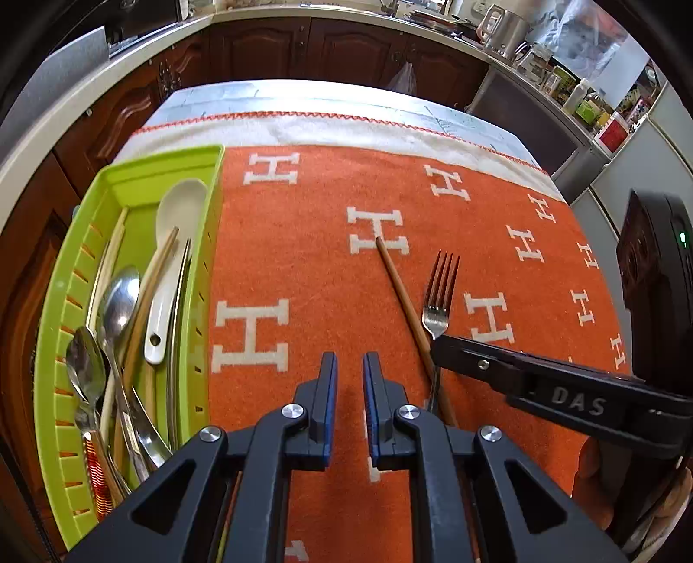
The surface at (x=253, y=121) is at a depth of 24.2 cm.
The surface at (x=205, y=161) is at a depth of 15.8 cm.
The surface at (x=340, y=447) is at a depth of 13.3 cm.
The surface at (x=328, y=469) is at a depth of 12.6 cm.
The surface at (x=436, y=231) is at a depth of 21.4 cm.
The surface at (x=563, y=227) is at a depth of 28.4 cm.
